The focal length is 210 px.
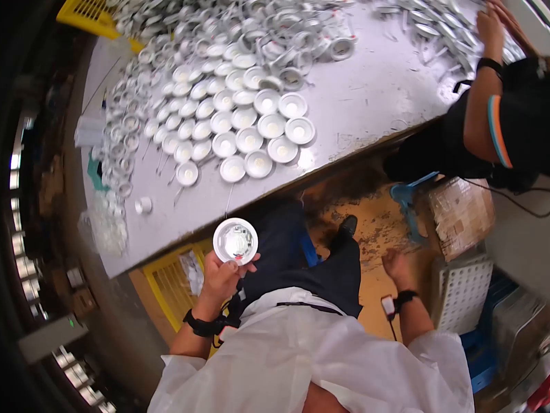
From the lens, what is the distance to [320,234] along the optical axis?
1.288 m

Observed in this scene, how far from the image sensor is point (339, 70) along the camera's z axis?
470 mm

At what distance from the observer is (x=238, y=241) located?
0.339 meters

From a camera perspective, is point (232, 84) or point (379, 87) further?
point (232, 84)

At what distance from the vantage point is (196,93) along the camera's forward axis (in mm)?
586

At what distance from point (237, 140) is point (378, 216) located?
986mm

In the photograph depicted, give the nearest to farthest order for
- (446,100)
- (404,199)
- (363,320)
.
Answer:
1. (446,100)
2. (404,199)
3. (363,320)

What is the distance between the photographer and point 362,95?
0.459m

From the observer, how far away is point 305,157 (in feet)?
1.711

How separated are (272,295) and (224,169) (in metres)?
0.343

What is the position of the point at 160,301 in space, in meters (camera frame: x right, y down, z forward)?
(-0.870, 0.693, 1.283)

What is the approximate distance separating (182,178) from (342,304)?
0.594m

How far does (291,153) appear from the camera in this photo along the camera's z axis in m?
0.511

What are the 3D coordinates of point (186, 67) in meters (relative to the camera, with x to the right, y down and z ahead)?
(-0.340, -0.500, 0.600)

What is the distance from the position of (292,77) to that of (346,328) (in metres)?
0.584

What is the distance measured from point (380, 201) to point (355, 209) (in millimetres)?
166

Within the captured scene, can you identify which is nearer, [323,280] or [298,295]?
[298,295]

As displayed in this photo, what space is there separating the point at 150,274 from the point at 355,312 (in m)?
1.433

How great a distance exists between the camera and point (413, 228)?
0.938 metres

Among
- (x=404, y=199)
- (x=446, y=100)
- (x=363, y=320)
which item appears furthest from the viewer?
(x=363, y=320)

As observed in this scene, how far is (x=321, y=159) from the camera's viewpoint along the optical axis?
1.671 feet

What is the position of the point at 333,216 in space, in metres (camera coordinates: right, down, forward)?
(0.352, 0.062, 1.239)

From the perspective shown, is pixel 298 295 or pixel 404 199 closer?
pixel 298 295
